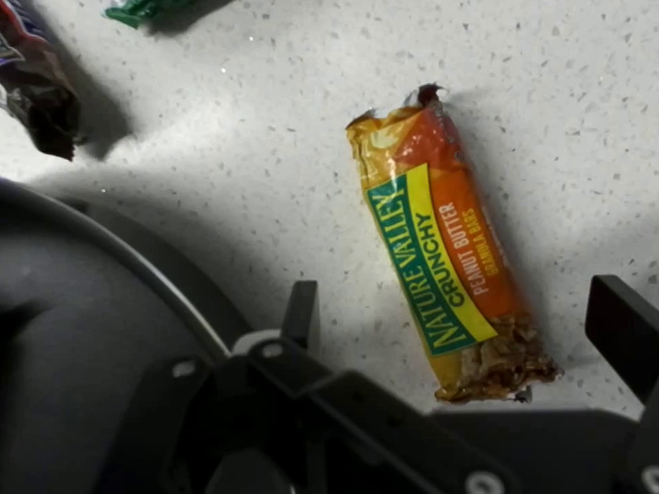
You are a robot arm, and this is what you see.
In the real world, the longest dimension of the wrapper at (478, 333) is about 11 cm.
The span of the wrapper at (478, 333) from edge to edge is 4 cm.
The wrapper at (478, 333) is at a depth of 18 cm.
